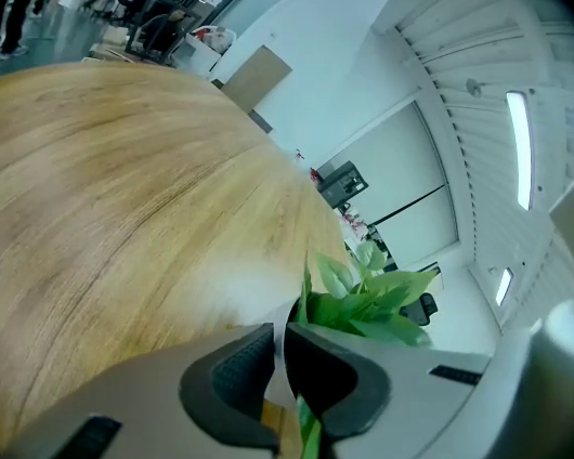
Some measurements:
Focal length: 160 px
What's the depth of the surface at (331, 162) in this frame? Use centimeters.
286.2 centimeters
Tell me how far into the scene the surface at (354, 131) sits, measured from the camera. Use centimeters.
240.1 centimeters
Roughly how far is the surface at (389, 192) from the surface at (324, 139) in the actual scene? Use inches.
65.6 inches
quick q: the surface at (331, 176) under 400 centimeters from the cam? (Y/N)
Y
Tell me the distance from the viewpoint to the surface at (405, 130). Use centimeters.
231.0 centimeters
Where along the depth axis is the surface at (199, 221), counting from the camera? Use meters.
0.212 meters
